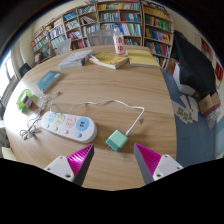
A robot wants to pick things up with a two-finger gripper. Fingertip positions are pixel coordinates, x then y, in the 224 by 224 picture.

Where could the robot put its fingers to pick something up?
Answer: [[108, 134], [125, 149]]

